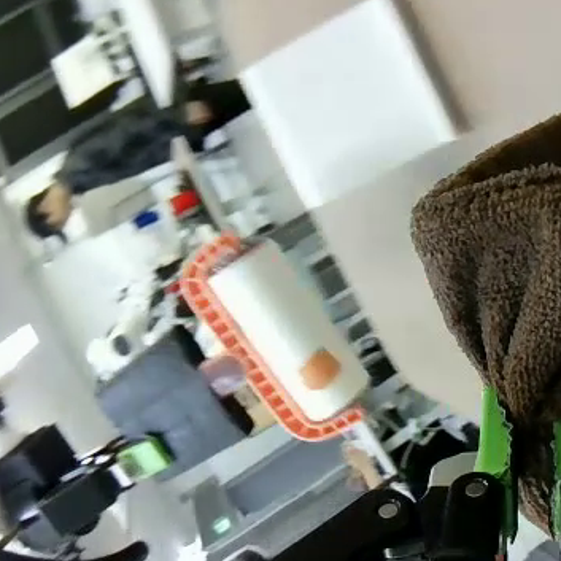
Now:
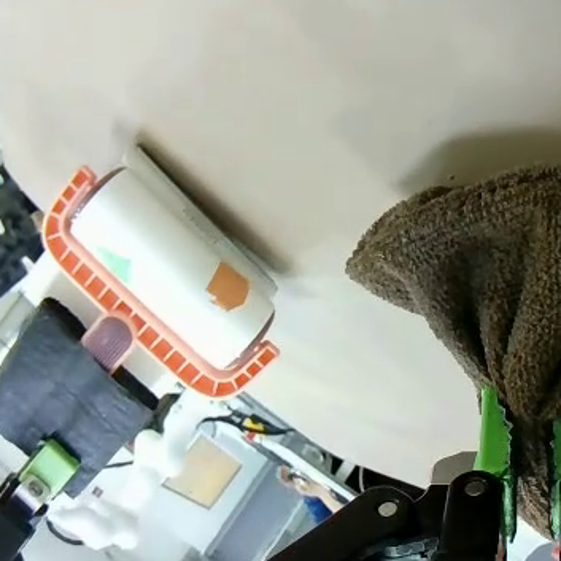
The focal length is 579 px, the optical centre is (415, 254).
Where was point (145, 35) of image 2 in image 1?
out of view
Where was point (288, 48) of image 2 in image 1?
out of view
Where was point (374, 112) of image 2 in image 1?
out of view
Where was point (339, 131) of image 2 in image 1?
out of view
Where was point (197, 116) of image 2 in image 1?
out of view
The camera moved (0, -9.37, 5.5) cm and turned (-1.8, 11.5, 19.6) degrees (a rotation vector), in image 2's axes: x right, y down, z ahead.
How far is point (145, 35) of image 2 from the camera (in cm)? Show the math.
In image 1: out of view, so can't triangulate
Estimated depth ~ 18.7 cm
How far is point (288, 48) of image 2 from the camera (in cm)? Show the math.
In image 1: out of view, so can't triangulate
Estimated depth ~ 15.3 cm
